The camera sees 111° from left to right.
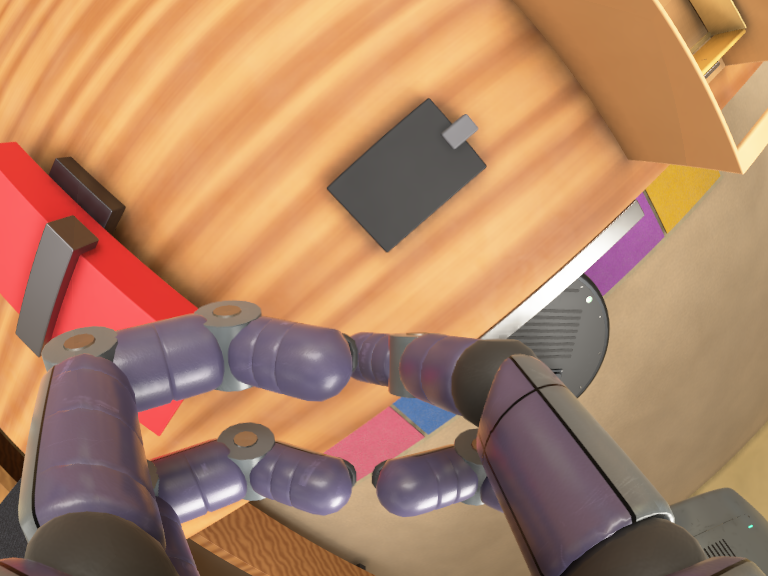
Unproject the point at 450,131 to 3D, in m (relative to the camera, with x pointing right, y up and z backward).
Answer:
(0.057, 0.133, -0.317)

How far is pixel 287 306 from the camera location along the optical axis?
0.387 m

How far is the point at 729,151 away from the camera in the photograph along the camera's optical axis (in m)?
0.195

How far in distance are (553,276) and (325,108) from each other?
370mm

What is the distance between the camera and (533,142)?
13.42 inches

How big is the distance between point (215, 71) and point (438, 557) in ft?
7.765

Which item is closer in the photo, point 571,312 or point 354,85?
point 354,85

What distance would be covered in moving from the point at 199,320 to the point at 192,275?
31.7 cm

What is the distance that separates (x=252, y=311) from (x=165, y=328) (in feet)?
0.080

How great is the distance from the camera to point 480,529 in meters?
1.790

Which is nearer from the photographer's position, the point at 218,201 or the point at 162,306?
the point at 162,306

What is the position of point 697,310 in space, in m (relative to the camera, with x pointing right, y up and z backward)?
(1.433, -0.103, -1.417)

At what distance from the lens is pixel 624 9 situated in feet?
0.619

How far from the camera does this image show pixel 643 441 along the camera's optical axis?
165.4 centimetres

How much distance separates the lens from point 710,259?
1339mm

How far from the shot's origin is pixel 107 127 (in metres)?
0.317

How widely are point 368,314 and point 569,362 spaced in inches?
39.51

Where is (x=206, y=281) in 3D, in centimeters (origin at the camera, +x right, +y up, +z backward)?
(-18.0, 0.7, -37.5)

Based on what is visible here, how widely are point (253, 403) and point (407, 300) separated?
0.698ft

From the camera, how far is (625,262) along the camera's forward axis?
4.294 ft

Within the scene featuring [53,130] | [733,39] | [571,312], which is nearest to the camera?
[733,39]

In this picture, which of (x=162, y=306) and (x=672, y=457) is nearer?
(x=162, y=306)

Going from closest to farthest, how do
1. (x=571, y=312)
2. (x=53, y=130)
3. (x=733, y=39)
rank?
(x=733, y=39)
(x=53, y=130)
(x=571, y=312)
